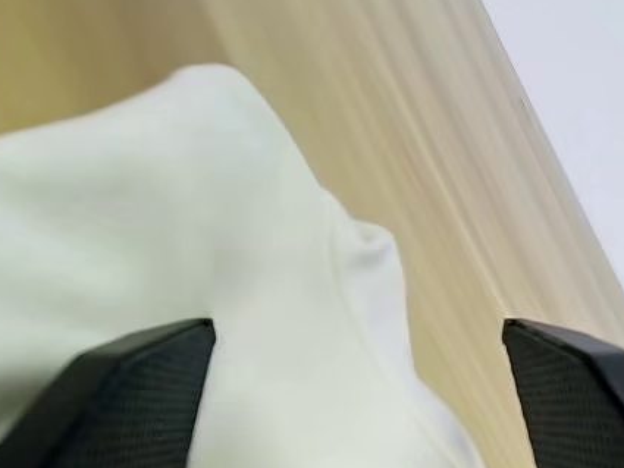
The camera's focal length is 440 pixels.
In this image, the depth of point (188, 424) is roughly 8.3 cm.
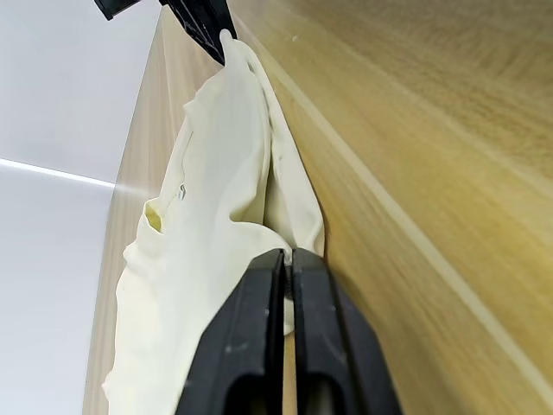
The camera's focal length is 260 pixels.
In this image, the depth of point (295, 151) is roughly 12.4 cm.
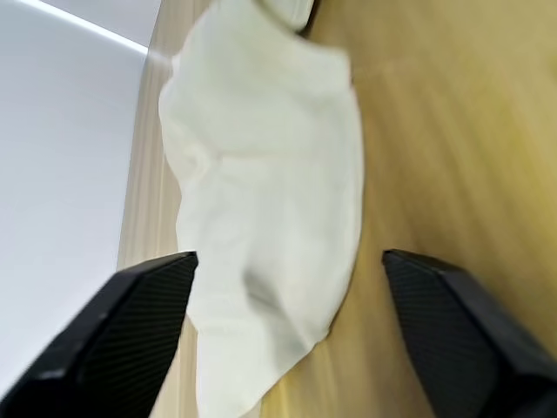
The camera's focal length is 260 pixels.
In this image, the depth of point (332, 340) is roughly 11.8 cm.
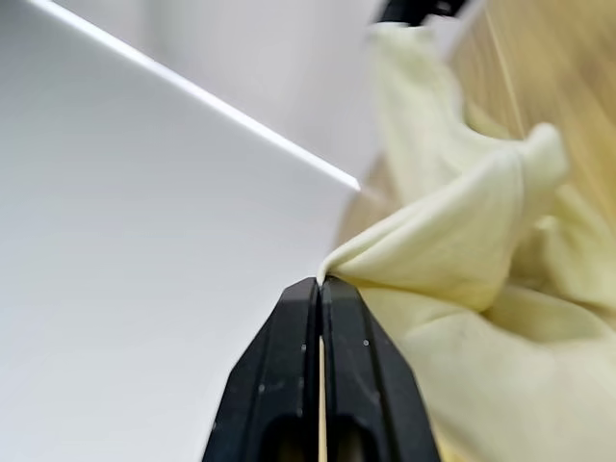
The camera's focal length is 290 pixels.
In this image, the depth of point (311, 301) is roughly 7.9 cm.
